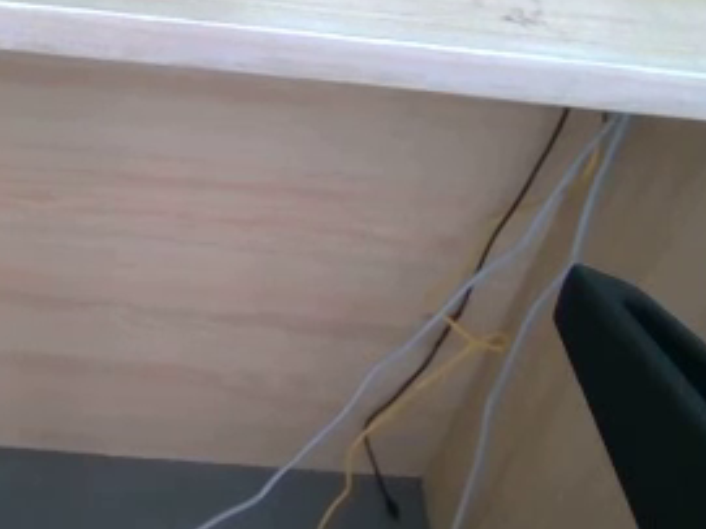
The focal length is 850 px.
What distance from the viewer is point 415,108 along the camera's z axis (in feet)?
3.053

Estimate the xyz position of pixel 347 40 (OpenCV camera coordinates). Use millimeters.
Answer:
(-3, -74, 304)

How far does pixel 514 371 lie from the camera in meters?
1.105

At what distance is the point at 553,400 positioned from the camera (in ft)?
3.338

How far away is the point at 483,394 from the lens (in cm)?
117.9

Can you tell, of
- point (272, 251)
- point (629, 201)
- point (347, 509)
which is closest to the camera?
point (629, 201)

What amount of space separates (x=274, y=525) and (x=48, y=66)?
28.92 inches

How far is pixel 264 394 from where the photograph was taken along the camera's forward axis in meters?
1.210

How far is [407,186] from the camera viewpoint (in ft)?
3.257

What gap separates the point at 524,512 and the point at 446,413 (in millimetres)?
235

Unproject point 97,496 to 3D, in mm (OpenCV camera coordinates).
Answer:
(-369, 340, 1224)

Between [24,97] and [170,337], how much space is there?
0.383m

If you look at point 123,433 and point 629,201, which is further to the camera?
point 123,433

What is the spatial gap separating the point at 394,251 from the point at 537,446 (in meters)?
0.273

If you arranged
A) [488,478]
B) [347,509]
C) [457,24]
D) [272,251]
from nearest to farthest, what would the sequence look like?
[457,24] < [272,251] < [488,478] < [347,509]

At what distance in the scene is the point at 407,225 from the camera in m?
1.032

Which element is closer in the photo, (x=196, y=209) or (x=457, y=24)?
(x=457, y=24)

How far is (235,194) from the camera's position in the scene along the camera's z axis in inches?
38.24

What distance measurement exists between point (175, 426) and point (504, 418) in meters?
0.454

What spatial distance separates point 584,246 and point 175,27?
765mm

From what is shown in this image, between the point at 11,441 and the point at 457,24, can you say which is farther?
the point at 11,441

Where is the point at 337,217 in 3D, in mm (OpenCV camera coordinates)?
(-20, -51, 1010)

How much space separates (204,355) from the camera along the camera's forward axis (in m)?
1.146
